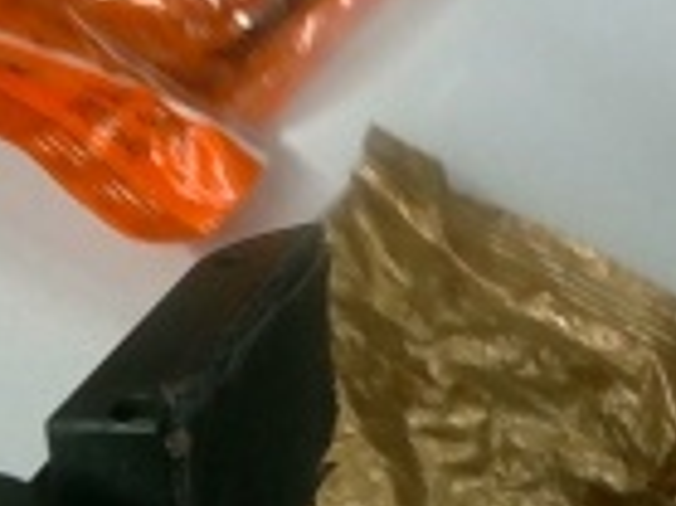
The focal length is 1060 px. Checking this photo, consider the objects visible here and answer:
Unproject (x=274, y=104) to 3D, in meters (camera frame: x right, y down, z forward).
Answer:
(-0.011, -0.027, 0.199)

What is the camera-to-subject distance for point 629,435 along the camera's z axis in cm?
13.0

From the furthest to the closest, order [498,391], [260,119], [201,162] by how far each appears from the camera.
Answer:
[260,119]
[201,162]
[498,391]

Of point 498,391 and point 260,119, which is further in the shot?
point 260,119

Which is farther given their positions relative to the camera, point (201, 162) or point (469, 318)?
point (201, 162)

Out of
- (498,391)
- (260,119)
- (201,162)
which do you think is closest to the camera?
(498,391)

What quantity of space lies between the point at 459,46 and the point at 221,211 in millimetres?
57

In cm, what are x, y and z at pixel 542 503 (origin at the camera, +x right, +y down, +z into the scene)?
(2.5, 3.1, 12.8)

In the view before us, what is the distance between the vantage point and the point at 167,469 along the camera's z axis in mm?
70

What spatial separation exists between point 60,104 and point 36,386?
0.153 feet

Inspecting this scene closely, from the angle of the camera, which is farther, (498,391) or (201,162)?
(201,162)

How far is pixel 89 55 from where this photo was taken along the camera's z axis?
0.194 metres

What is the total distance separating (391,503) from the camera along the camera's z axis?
0.437ft

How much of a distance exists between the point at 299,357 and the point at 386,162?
73 mm

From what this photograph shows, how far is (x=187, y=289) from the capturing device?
0.299 feet

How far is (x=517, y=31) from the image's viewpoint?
0.643ft

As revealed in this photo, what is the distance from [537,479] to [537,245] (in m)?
0.036

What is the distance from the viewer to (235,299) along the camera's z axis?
0.088 meters

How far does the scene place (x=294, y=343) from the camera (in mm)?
91

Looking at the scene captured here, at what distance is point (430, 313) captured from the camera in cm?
14.8

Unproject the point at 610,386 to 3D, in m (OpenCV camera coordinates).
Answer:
(0.036, 0.018, 0.135)

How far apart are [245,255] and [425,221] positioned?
0.202 feet
